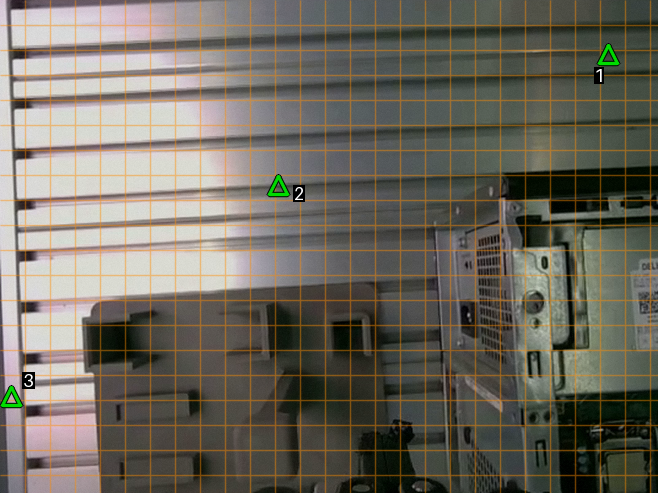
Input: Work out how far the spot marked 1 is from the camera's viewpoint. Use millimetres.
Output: 383 mm, roughly.
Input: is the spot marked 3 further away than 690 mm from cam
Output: No.
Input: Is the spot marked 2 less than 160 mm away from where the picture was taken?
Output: No.
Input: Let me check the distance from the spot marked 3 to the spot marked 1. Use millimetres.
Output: Best guess: 539 mm.
